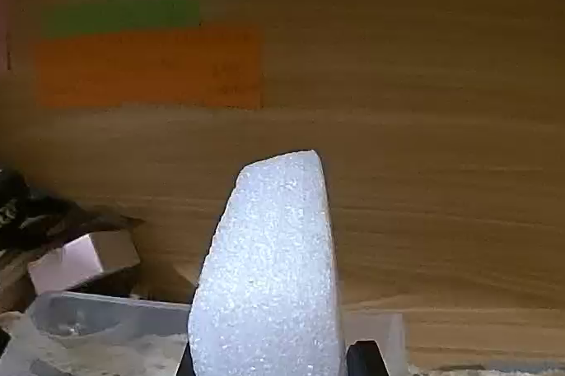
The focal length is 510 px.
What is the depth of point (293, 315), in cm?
10.2
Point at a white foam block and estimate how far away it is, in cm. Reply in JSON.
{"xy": [266, 336], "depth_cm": 10.3}
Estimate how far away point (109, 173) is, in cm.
43.0
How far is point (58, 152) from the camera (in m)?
0.431
